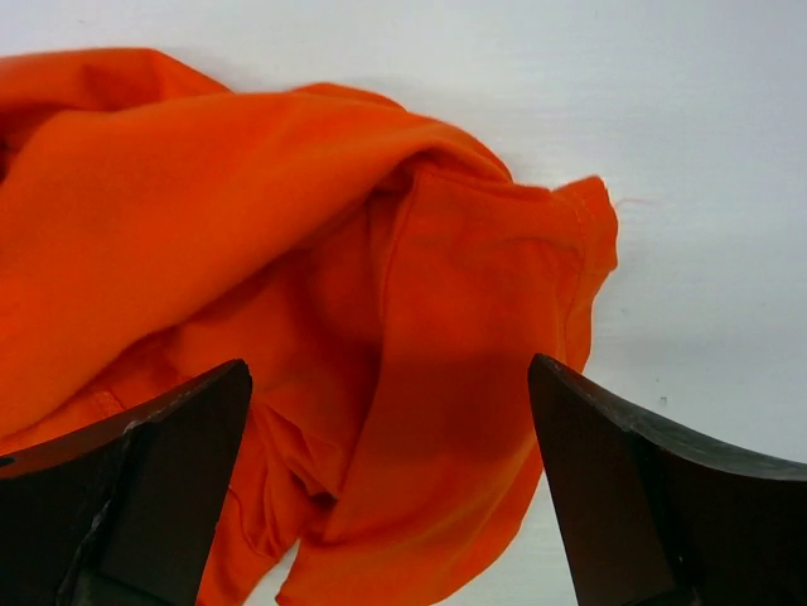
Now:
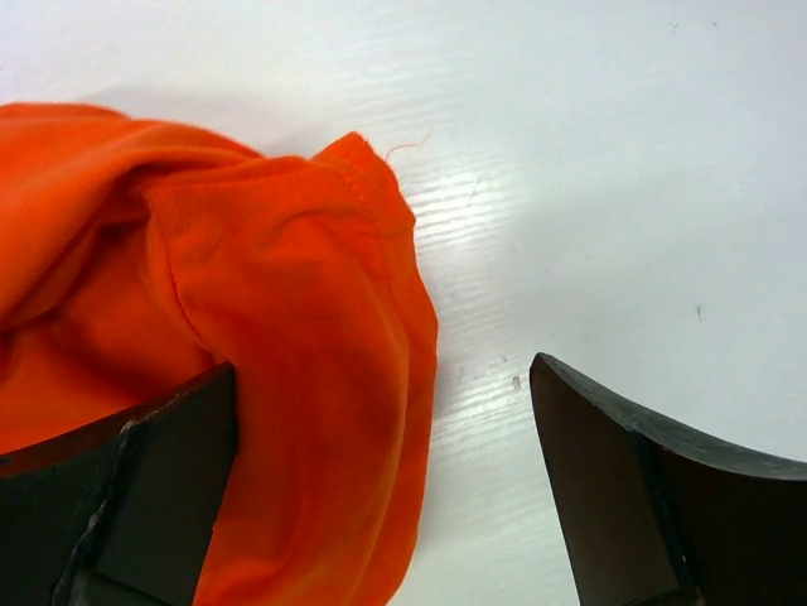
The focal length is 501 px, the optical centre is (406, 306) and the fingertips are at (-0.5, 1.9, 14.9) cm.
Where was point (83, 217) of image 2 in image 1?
[372, 182]
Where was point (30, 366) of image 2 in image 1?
[273, 291]
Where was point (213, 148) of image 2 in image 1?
[483, 158]
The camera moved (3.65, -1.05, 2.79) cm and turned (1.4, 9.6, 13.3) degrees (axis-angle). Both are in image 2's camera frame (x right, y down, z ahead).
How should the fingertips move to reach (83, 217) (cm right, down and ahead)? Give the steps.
In image 1: (372, 182)
Lens distortion: small
Without the rotation = (372, 182) rotated by (-1.4, -9.6, -13.3) degrees = (260, 213)
Disparity in x = 260 - 83 = 177 px
Pixels from centre = 260 - 406 = -146 px
Depth = (focal length * move right - pixels from centre * move ahead) / disparity = (501 * 3.65 - (-146) * 2.79) / 177 = (1828.65 - (-407.34)) / 177 = 2235.99 / 177 = 12.6 cm
Right of the camera = (x - centre x) * depth / focal length = (83 - 406) * 12.6 / 501 = -8.1 cm
Down from the camera = (y - centre y) * depth / focal length = (217 - 306) * 12.6 / 501 = -2.2 cm
Offset = (right, down, depth) - fingertips = (-8.1, -2.2, 12.6) - (-0.5, 1.9, 14.9) = (-7.6, -4.1, -2.3) cm
Is that point where the fingertips would close? no
